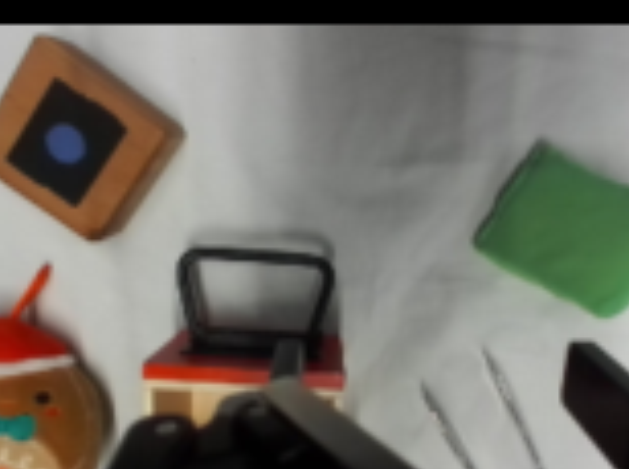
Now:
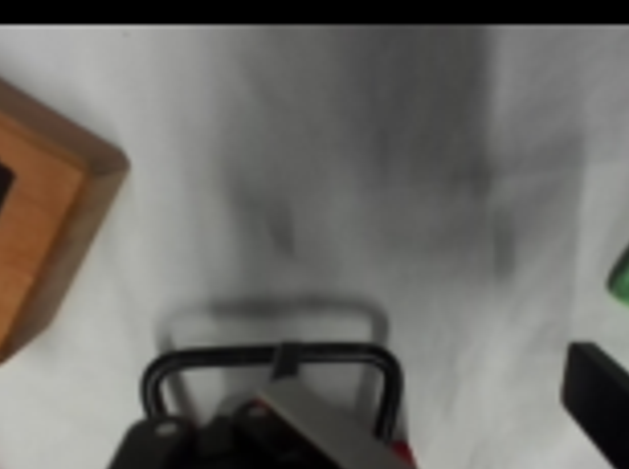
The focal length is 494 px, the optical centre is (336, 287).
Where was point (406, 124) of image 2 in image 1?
[352, 127]
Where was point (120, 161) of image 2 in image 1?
[181, 132]
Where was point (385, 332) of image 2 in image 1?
[331, 256]
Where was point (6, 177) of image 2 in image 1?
[122, 130]
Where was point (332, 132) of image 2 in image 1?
[308, 127]
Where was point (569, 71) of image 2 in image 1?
[451, 106]
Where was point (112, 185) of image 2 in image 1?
[175, 145]
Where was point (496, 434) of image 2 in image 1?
[398, 335]
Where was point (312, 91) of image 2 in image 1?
[298, 102]
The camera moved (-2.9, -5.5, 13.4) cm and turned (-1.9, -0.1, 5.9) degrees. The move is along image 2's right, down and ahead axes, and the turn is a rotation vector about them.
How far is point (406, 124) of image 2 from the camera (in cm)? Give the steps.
Match in image 1: (352, 127)
Lens distortion: small
Corrected for the turn = (352, 127) rotated by (1.9, 0.1, -5.9) degrees = (335, 108)
Shift in x = 335 - 406 = -71 px
Pixels from centre = 335 - 336 = -1 px
Depth = (focal length * move right - pixels from centre * move ahead) / shift = (494 * (-2.9) - (-1) * 13.4) / (-71) = (-1432.6 - (-13.4)) / (-71) = -1419.2 / (-71) = 20.0 cm
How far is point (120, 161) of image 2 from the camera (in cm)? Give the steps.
Match in image 1: (181, 132)
Lens distortion: small
Corrected for the turn = (181, 132) rotated by (1.9, 0.1, -5.9) degrees = (164, 131)
Shift in x = 164 - 120 = 44 px
Pixels from centre = 164 - 336 = -172 px
Depth = (focal length * move right - pixels from centre * move ahead) / shift = (494 * (-2.9) - (-172) * 13.4) / 44 = (-1432.6 - (-2304.8)) / 44 = 872.2 / 44 = 19.8 cm
